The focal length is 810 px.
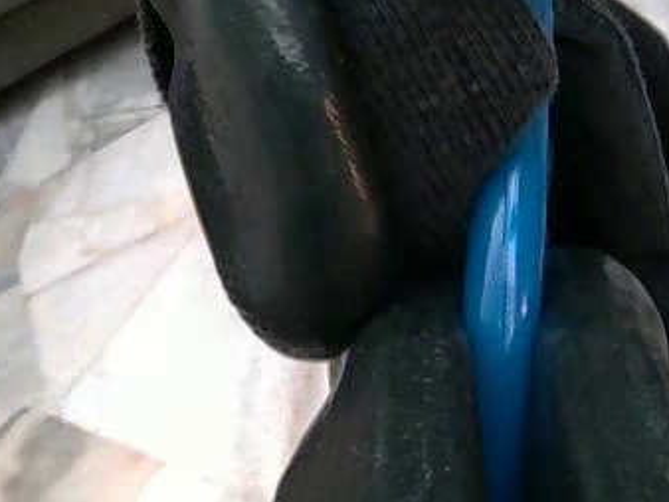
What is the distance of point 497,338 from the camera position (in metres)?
0.075

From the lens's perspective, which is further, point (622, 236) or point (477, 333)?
point (622, 236)

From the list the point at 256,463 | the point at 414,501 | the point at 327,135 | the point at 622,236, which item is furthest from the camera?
the point at 256,463

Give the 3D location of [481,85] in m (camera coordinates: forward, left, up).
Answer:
(0.077, -0.014, 0.016)

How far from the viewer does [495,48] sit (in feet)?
0.248

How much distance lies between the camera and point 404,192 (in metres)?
0.082

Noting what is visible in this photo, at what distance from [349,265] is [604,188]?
4.9 cm

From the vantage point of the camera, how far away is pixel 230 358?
106.6 centimetres

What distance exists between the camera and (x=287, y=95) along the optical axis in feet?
0.253

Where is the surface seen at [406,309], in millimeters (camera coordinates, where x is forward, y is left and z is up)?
(78, -7, -6)

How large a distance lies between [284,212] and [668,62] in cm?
8.5

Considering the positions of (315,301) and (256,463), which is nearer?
(315,301)

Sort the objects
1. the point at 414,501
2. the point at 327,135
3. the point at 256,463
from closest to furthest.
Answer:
1. the point at 414,501
2. the point at 327,135
3. the point at 256,463

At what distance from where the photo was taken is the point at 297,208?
0.082 metres

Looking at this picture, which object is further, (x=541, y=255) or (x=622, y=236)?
(x=622, y=236)

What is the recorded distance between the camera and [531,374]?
0.243 feet

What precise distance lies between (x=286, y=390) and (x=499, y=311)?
3.123 feet

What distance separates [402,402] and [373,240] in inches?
0.85

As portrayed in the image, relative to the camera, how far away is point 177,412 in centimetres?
106.6

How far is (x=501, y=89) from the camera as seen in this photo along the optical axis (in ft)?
0.250

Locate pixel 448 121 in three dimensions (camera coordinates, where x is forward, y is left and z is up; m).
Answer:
(0.078, -0.011, 0.013)
